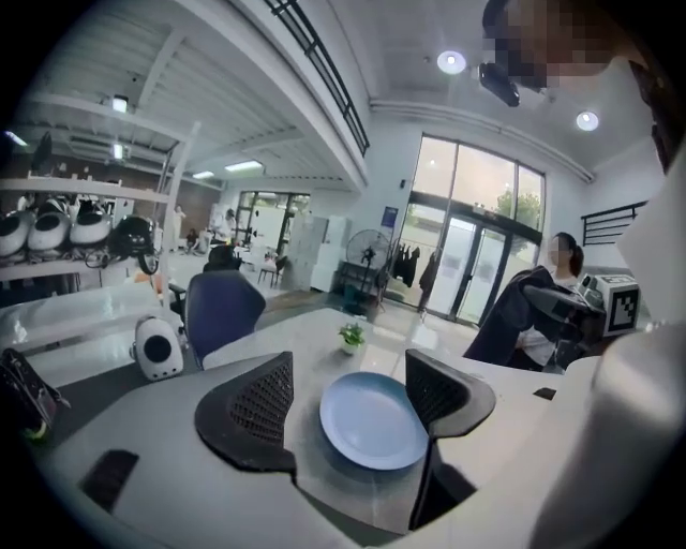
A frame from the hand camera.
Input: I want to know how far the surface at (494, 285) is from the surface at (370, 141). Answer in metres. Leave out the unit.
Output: 4.498
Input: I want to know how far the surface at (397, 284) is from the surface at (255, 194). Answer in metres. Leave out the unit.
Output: 5.181
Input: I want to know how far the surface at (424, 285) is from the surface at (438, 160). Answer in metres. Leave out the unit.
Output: 2.999
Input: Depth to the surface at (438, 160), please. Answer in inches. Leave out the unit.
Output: 121.6
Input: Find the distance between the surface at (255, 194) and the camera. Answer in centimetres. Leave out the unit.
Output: 464.5
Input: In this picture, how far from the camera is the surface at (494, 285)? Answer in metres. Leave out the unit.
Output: 2.943
